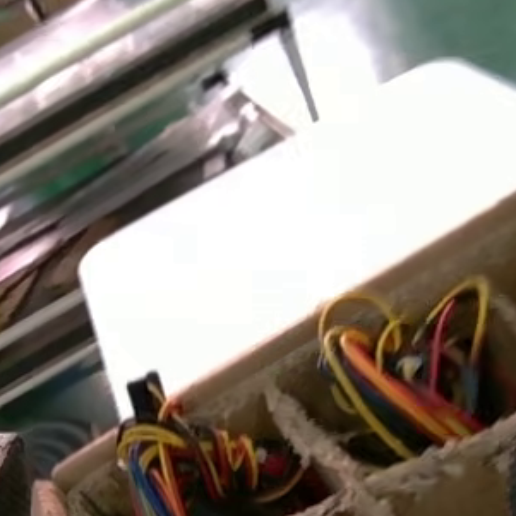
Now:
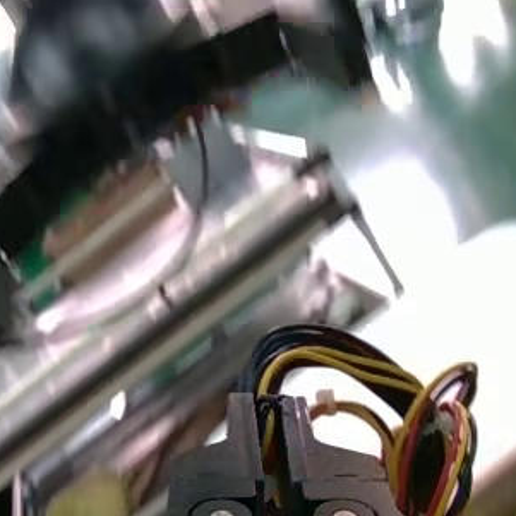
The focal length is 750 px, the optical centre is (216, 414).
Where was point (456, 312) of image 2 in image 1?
[375, 147]
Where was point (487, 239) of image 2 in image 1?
[414, 75]
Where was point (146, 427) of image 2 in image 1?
[24, 245]
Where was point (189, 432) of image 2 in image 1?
[69, 254]
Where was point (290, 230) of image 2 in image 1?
[209, 33]
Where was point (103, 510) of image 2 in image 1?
out of view
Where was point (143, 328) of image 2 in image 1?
[29, 117]
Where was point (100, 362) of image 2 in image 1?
out of view
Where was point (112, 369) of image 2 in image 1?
out of view
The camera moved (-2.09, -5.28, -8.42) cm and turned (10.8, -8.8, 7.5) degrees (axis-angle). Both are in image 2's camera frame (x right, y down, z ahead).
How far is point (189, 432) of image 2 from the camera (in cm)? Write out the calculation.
In image 1: (69, 254)
Lens distortion: small
Without the rotation = (69, 254) rotated by (-10.8, 8.8, -7.5) degrees = (178, 411)
Shift in y = 411 - 432 = -21 px
Pixels from centre = 411 - 414 = -3 px
Depth = (focal length * move down - pixels from centre * move ahead) / shift = (750 * (-5.28) - (-3) * (-8.42)) / (-21) = (-3960 - 25.26) / (-21) = -3985.26 / (-21) = 189.8 cm
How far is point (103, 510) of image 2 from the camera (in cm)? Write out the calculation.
In image 1: out of view, so can't triangulate
Depth by eye ~ 169.4 cm
